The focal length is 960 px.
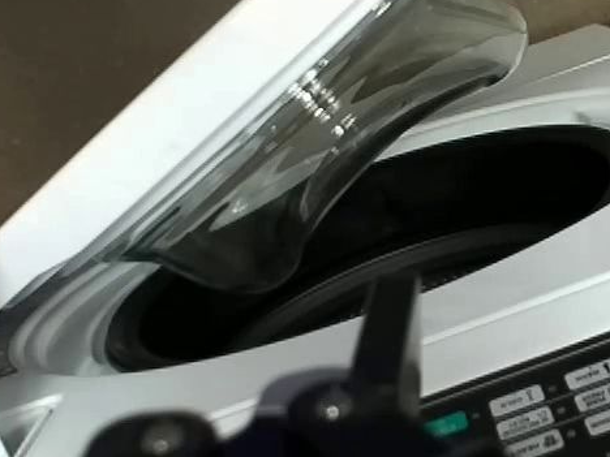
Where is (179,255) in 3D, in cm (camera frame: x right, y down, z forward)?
(-9.0, 2.0, 74.2)

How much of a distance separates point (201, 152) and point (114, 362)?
21.7 centimetres

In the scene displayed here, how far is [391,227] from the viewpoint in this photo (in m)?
0.922

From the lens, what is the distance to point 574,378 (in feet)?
1.302

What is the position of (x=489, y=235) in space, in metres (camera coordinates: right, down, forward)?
(0.169, 0.006, 0.869)

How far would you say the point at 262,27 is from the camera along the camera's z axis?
0.502 metres

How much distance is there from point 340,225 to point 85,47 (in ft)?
1.713

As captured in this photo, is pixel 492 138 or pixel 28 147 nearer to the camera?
pixel 492 138

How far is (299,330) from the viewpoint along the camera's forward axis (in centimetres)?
79.0

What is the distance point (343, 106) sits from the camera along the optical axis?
0.683 meters

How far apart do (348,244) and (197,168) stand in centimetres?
36.6

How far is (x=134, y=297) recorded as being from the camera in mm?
822

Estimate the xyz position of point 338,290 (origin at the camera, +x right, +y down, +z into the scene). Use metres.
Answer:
(0.031, 0.055, 0.852)

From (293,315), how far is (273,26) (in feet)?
1.159

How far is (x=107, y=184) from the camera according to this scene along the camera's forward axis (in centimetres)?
54.0

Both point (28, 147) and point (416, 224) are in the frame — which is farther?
point (28, 147)

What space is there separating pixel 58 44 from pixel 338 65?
73.5cm

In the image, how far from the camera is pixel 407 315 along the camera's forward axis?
13.8 cm

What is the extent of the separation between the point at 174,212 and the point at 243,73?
141 mm

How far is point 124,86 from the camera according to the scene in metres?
1.279
